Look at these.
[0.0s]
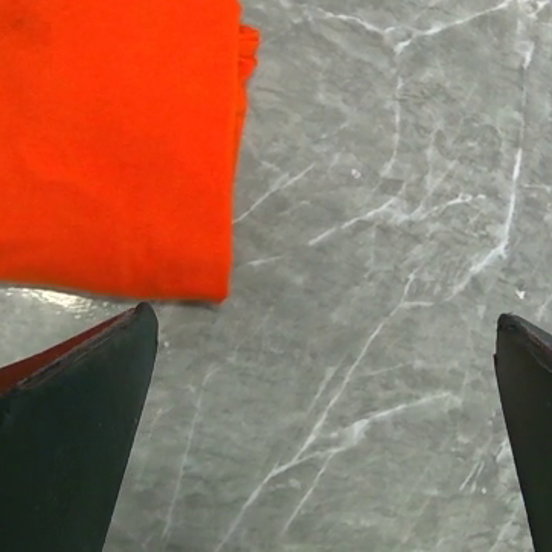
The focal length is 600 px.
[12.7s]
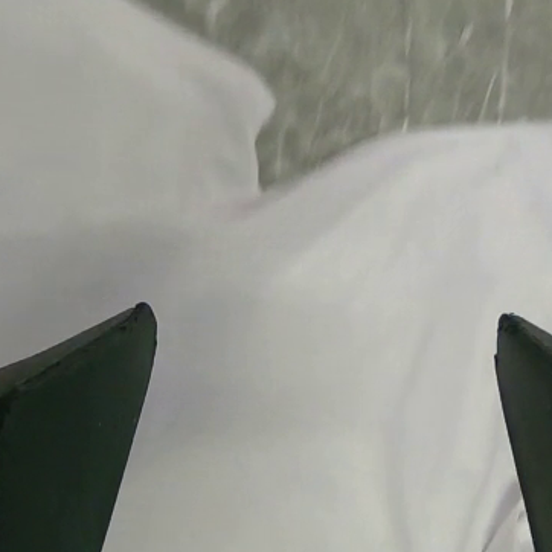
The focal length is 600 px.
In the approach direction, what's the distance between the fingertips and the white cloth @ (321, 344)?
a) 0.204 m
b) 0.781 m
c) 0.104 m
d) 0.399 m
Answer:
c)
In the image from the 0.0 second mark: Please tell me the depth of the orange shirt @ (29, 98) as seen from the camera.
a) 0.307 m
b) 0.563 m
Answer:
a)
